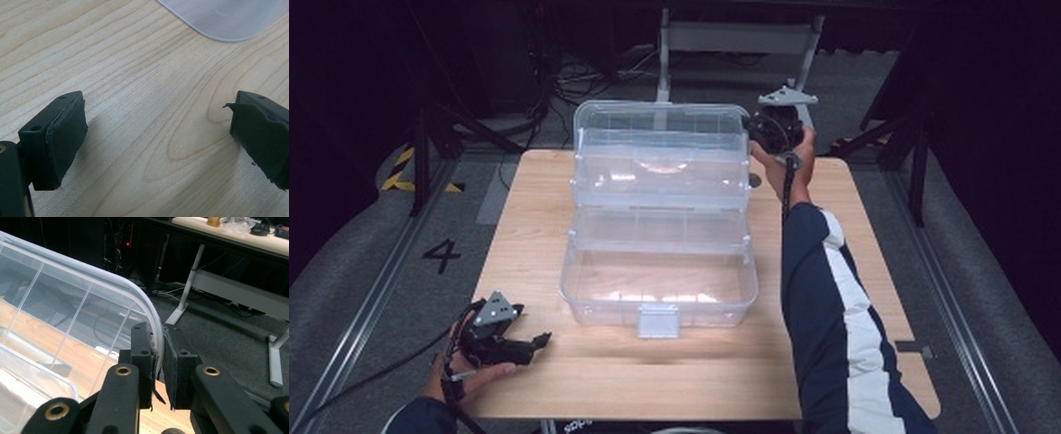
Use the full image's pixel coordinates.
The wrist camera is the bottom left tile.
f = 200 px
Between the spot at (210, 226) and the spot at (139, 268), the lens is nearest to the spot at (210, 226).
Seen from the camera, the spot at (98, 253) lies at a depth of 1.4 m.
The spot at (163, 259) sits 1.8 m from the camera.
